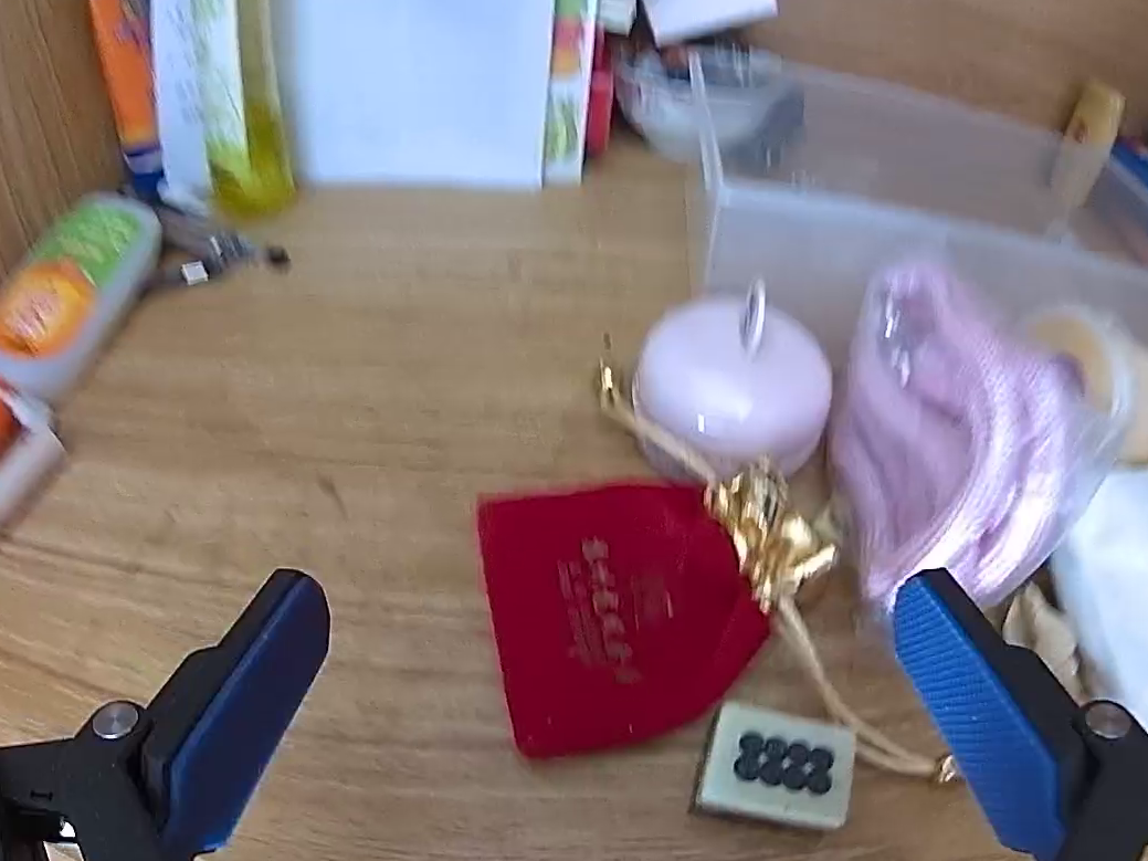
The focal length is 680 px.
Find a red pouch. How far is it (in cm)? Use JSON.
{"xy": [627, 622], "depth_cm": 16.3}
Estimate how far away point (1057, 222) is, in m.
0.350
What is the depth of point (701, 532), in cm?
18.2
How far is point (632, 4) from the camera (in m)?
0.300
